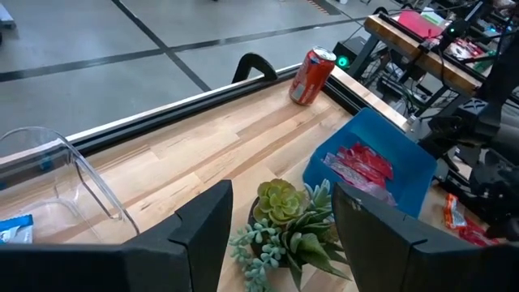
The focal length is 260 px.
> I'm trying to aim at the small plant at pixel (288, 223) — tell me the sideways and up/down shift. Use inches. Just the number. Positive means left and down.
-0.8, +5.0
> I'm trying to aim at the blue-and-white sweet at pixel (16, 229) — tell me the sideways and up/down shift. Use inches. Just the number. Use signs: + is left and down.
+10.1, +4.4
> What is the forward (approach-axis) distance from the jaw tips to the small plant at pixel (288, 223) (inches)? Just the number.
6.2
> How far must the end effector move forward until its tips are level with the blue-and-white sweet at pixel (16, 229) (inches)? Just the number.
4.8
